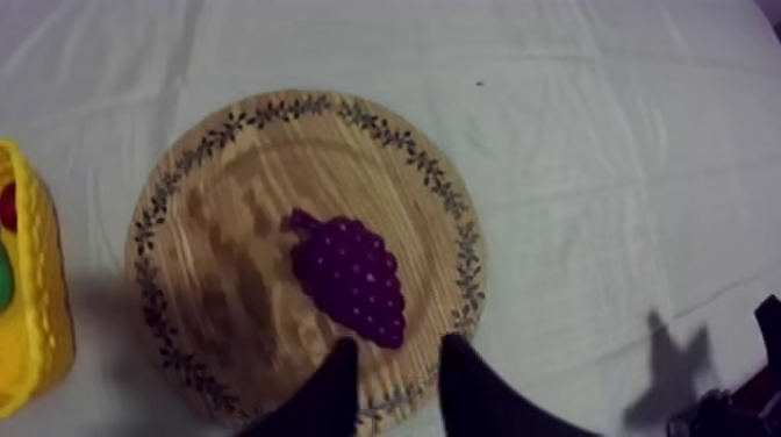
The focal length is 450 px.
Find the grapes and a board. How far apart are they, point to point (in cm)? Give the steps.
Grapes: pixel (346, 277), depth ≈ 37.3 cm
Board: pixel (234, 233), depth ≈ 39.2 cm
Gap across the image ≈ 11.1 cm
Depth gap = 39.2 − 37.3 = 1.9 cm
Distance = √(gap across the image² + depth gap²) = √(11.1² + 1.9²) = 11.3 cm
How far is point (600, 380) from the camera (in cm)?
43.5
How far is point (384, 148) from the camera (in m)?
0.440
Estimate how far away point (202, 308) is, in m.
0.371
